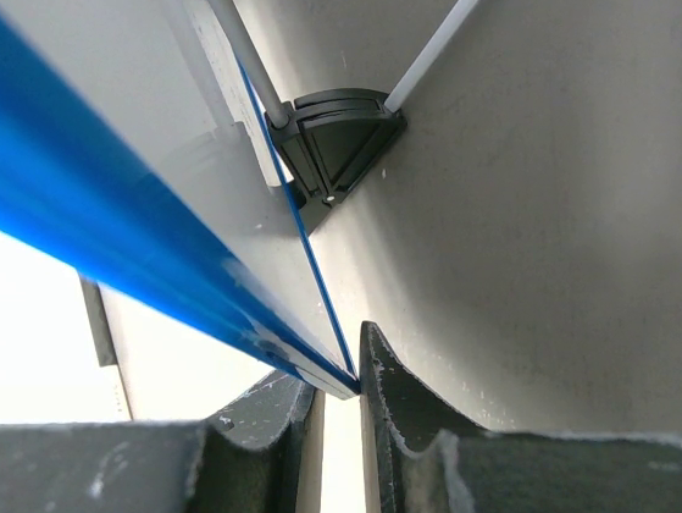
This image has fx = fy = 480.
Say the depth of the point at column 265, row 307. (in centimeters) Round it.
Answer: 7 cm
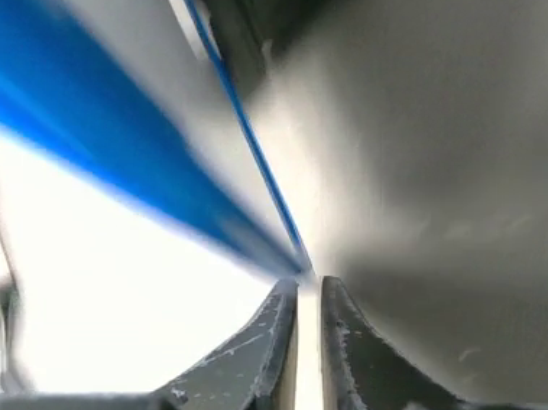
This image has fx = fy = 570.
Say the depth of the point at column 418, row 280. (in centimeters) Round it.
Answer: 13 cm
